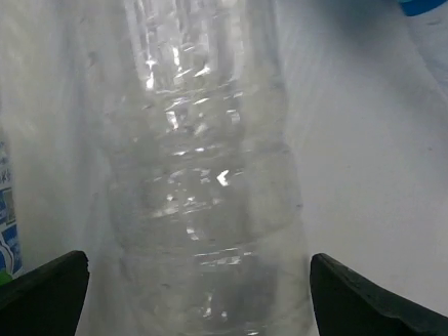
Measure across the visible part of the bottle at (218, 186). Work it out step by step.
Physical span ~ 8.0 cm
Edges: (110, 202), (296, 175)
Apparent span = sqrt((296 - 110)**2 + (202 - 175)**2) = 188 px
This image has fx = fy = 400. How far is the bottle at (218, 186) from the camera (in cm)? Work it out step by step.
Distance from the camera = focal length * physical span / apparent span = 400 * 8.0 / 188 = 17.0 cm
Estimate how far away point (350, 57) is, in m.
0.173
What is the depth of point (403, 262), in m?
0.193
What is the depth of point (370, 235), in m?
0.187
